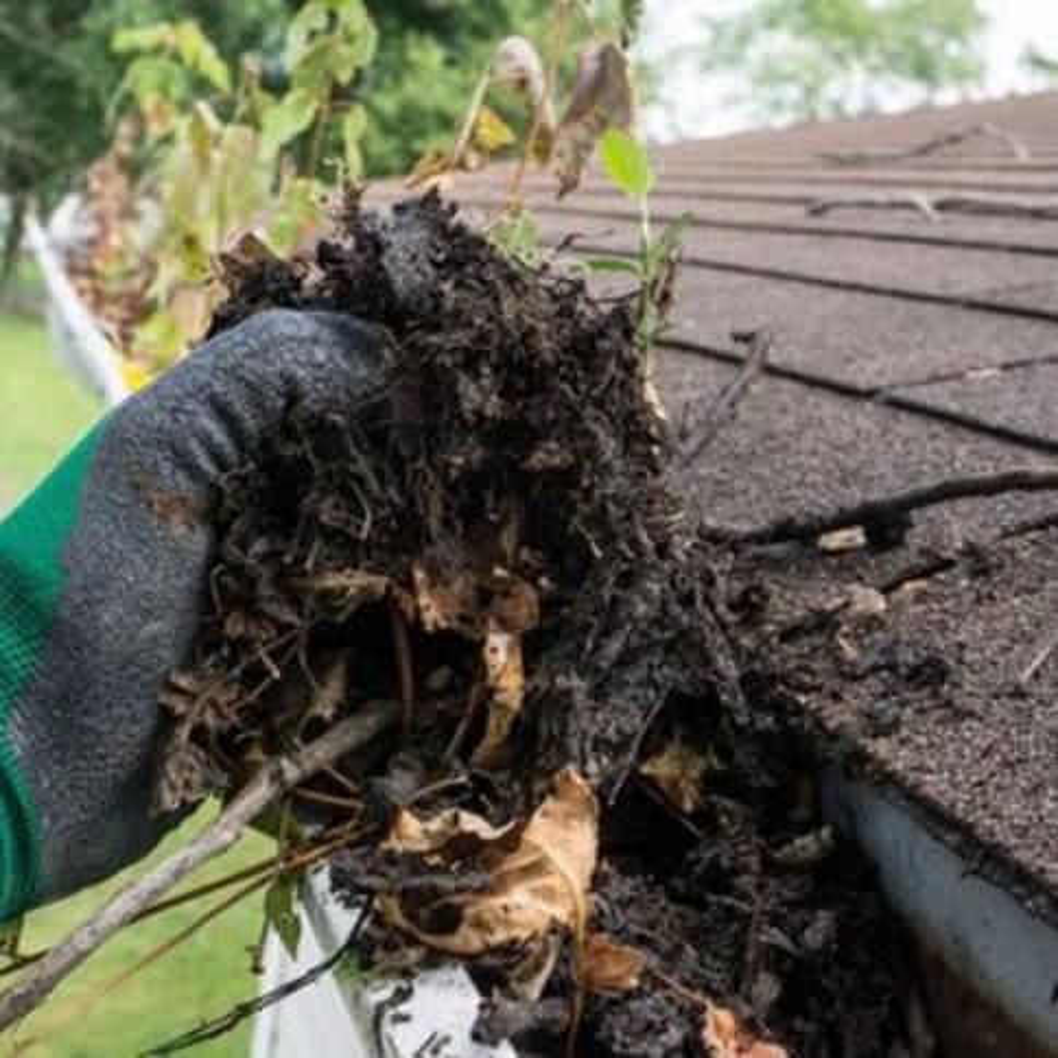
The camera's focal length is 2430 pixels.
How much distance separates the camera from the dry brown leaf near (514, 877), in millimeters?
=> Maybe 639 millimeters.
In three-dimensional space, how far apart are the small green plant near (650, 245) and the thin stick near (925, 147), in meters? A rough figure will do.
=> The distance is about 1.38 meters.
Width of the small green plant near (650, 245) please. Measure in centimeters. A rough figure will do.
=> Looks like 3 centimeters.
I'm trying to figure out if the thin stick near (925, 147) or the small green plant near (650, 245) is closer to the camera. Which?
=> Should be the small green plant.
